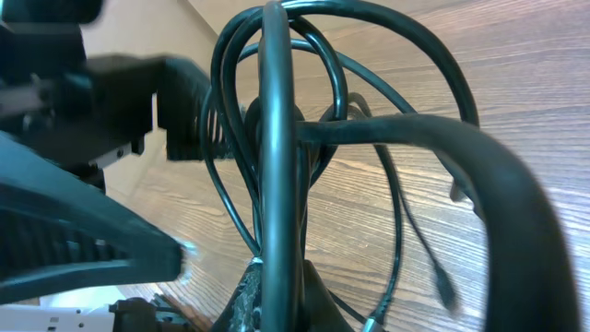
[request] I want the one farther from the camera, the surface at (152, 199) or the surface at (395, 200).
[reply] the surface at (152, 199)
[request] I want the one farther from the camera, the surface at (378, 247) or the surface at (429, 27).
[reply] the surface at (429, 27)
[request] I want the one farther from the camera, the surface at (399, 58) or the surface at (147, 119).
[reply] the surface at (399, 58)
